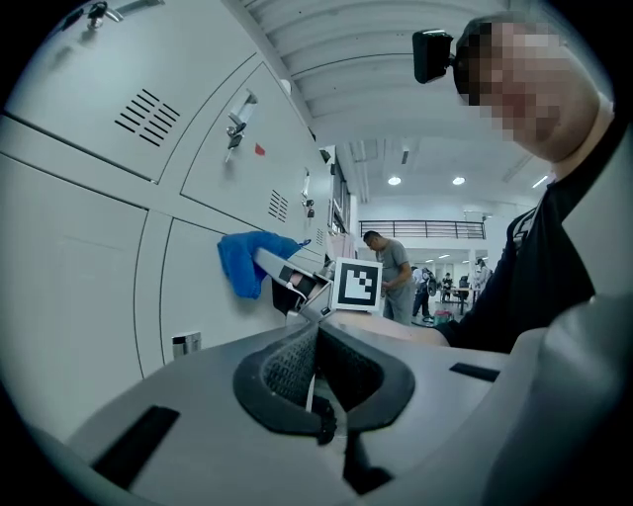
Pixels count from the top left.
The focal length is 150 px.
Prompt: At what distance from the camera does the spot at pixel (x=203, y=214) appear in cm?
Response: approximately 18 centimeters

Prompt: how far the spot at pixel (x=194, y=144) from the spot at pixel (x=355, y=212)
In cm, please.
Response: approximately 506 centimeters

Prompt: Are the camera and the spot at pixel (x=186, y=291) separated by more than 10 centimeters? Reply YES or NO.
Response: YES

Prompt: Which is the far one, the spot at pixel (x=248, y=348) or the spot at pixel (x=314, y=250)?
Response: the spot at pixel (x=314, y=250)

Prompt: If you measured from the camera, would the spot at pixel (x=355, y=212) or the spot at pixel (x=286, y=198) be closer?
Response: the spot at pixel (x=286, y=198)

